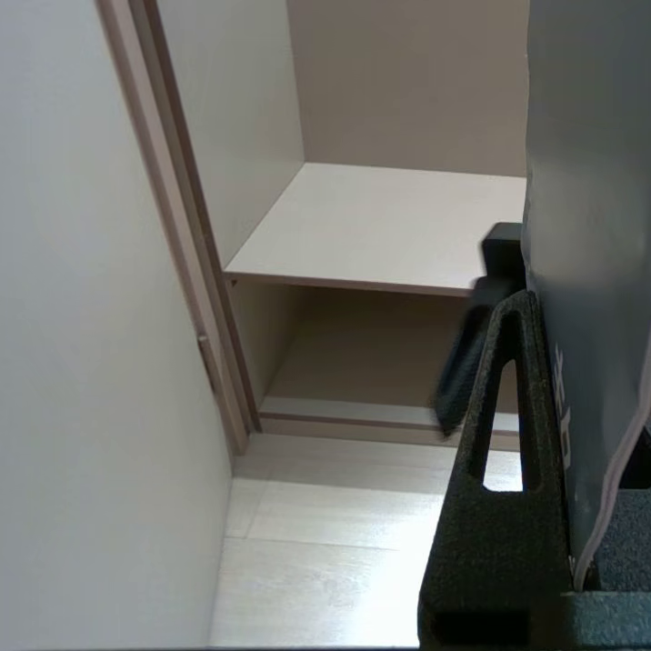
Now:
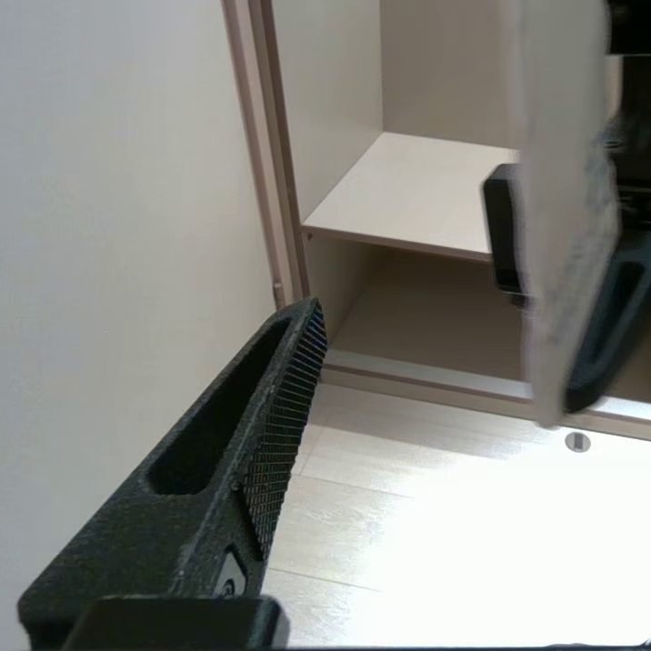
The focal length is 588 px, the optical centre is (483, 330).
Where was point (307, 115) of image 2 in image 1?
[221, 154]
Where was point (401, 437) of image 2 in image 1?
[354, 484]
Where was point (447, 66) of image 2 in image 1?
[369, 92]
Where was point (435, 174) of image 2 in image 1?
[365, 204]
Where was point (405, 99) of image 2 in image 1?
[328, 128]
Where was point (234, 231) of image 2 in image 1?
[146, 289]
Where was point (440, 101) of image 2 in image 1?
[365, 128]
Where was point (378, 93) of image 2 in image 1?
[299, 123]
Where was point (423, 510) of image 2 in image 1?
[383, 561]
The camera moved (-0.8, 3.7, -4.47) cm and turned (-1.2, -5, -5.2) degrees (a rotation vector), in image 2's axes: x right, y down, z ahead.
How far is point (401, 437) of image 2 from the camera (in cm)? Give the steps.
In image 1: (354, 484)
Lens distortion: small
Corrected for the turn = (354, 484) rotated by (1.2, 5, 5.2) degrees = (395, 459)
Disparity in y = 459 - 437 = 22 px
Pixels from centre = 459 - 330 = 129 px
Depth = (focal length * move down - pixels from centre * move ahead) / disparity = (588 * 3.7 - 129 * (-4.47)) / 22 = (2175.6 - (-576.63)) / 22 = 2752.23 / 22 = 125.1 cm
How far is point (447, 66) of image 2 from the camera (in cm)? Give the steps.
In image 1: (369, 92)
Lens distortion: small
Corrected for the turn = (369, 92) rotated by (1.2, 5, 5.2) degrees = (443, 73)
Disparity in y = 73 - 66 = 7 px, too small to triangulate
Depth ~ 134.4 cm
